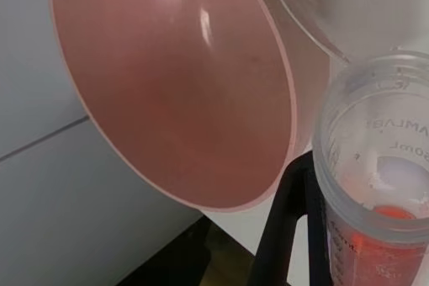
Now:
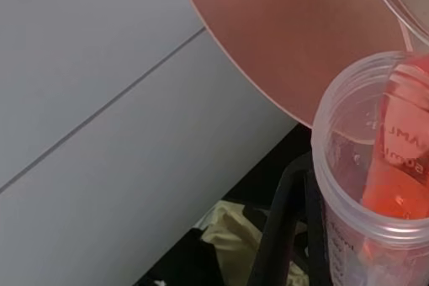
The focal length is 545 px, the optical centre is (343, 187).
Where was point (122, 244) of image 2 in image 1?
out of view
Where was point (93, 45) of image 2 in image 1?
out of view
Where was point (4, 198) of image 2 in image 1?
out of view
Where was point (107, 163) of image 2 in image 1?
out of view
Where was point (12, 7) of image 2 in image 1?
out of view
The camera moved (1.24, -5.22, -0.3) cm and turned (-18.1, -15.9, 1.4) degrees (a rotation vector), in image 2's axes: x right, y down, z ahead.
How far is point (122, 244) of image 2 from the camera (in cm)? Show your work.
Match in image 1: out of view, so can't triangulate
Depth by eye ~ 60.6 cm
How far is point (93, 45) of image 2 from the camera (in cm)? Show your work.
Match in image 1: out of view, so can't triangulate
Depth by eye ~ 36.3 cm
